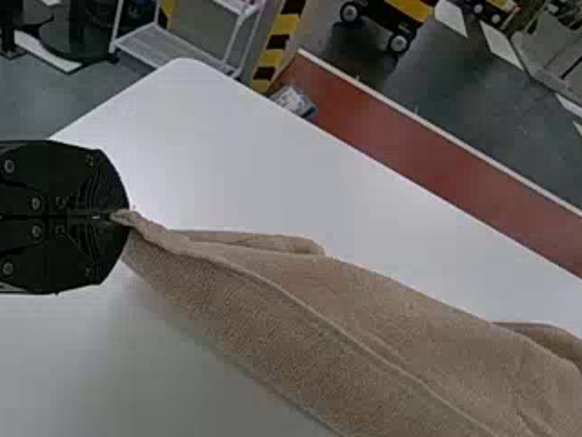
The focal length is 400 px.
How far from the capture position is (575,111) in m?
5.308

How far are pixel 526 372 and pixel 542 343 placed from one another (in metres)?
0.060

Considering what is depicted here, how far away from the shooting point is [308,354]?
0.984 feet

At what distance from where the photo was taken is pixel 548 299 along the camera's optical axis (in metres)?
0.546

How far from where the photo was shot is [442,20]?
5907 millimetres

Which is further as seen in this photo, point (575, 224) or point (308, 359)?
point (575, 224)

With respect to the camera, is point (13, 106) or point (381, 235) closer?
point (381, 235)

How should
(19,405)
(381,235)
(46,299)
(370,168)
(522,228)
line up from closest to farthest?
1. (19,405)
2. (46,299)
3. (381,235)
4. (370,168)
5. (522,228)

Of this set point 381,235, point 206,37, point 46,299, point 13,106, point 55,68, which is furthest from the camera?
point 206,37

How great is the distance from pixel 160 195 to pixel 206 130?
13.0 cm

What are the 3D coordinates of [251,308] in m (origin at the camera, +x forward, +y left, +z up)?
(0.297, 0.030, -0.068)

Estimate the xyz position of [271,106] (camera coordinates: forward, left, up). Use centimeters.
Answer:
(56.8, 2.9, 16.2)

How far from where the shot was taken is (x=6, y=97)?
4.661 feet

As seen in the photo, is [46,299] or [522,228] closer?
[46,299]

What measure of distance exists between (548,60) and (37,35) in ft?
23.945

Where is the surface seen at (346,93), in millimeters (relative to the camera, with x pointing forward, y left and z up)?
(2757, -377, 863)

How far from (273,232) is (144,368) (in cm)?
18.7

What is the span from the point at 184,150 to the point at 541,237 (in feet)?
8.796

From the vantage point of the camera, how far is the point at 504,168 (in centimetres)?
305.9

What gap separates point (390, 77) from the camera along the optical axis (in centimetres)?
336.6

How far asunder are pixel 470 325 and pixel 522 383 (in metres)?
0.079

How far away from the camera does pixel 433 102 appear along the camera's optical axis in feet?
11.088

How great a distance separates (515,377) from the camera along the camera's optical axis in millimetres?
401
